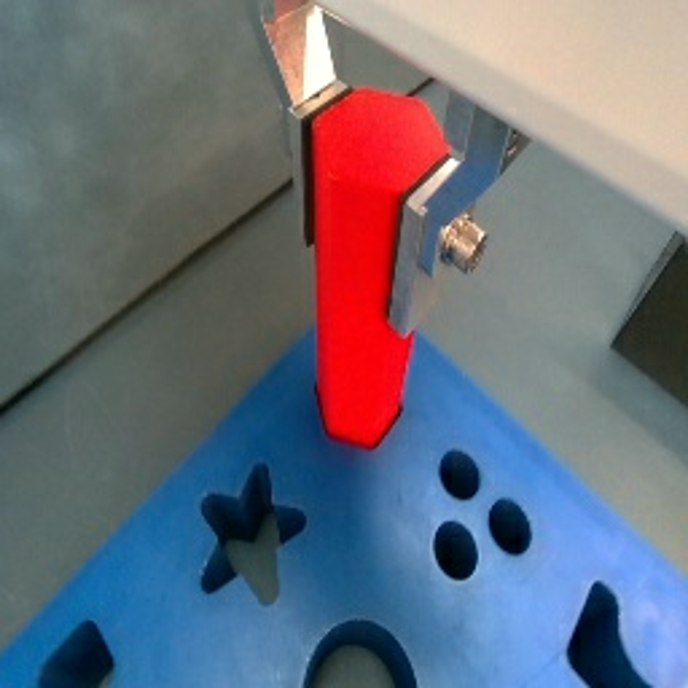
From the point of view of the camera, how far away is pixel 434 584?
17.3 cm

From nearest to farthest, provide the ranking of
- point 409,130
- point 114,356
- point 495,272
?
1. point 409,130
2. point 114,356
3. point 495,272

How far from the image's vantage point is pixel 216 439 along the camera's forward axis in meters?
0.201

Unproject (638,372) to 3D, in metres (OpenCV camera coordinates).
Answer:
(0.204, 0.013, 0.281)

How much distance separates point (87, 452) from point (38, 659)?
0.106 m

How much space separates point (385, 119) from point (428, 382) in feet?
0.374

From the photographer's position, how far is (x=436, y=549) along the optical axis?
0.646 ft

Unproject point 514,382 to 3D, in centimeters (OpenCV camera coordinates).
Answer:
(11.8, 1.8, 27.6)

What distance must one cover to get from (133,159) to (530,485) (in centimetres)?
28.9

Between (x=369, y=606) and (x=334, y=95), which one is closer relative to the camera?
(x=334, y=95)

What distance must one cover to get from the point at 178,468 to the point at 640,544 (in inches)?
8.14

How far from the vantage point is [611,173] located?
0.210ft

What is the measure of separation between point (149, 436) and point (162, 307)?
0.256 ft

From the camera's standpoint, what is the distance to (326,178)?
12.0 cm

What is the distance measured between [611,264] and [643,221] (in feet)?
0.190

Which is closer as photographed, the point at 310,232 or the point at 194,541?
the point at 310,232

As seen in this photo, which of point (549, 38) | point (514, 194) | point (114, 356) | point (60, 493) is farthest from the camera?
point (514, 194)

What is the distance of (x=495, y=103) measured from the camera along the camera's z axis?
72mm

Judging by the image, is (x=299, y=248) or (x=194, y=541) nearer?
(x=194, y=541)

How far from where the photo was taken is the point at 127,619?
165 millimetres

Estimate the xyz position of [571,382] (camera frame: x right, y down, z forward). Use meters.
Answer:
(0.156, 0.018, 0.277)

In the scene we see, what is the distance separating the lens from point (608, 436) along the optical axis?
0.260 metres

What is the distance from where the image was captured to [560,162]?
0.385 metres
